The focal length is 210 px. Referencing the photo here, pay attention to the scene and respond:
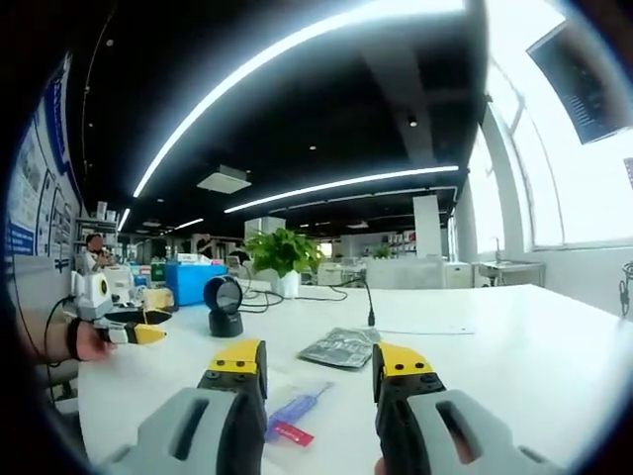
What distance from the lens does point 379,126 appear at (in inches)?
102.48

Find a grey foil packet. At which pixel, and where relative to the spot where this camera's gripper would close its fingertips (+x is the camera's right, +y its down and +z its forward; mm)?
(341,348), offset (12, 131, 216)

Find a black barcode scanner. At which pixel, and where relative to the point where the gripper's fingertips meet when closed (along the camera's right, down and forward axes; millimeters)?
(225,307), offset (-239, 82, 278)

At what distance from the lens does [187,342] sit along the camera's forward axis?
32.5 centimetres

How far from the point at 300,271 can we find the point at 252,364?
808 millimetres

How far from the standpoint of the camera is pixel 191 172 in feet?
11.179

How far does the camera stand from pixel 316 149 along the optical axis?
10.583ft

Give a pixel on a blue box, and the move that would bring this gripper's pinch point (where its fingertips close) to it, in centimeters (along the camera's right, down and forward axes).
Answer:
(193, 282), offset (-49.1, 7.9, 49.5)

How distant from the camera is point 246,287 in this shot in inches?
42.93

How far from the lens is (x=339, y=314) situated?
0.618 m

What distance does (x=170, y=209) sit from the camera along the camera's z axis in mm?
4848

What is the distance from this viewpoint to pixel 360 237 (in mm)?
5598

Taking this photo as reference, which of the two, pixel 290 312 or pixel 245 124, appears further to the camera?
pixel 245 124

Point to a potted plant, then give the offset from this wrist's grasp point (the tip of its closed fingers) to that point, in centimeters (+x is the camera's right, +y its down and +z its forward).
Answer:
(282, 252), offset (-21.2, -2.0, 76.5)

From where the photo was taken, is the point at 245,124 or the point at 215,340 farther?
the point at 245,124

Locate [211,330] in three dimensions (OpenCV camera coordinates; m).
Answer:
(-0.265, 0.192, 0.391)

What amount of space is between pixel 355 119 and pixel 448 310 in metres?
2.716

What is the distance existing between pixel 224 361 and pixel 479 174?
13.136ft

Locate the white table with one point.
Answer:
[514, 336]

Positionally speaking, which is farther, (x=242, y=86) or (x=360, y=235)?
(x=360, y=235)

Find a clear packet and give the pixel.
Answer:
(297, 411)

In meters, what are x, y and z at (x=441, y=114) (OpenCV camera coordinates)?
(1.541, -1.783, 2.160)

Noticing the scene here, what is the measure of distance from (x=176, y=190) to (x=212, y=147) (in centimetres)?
209.3
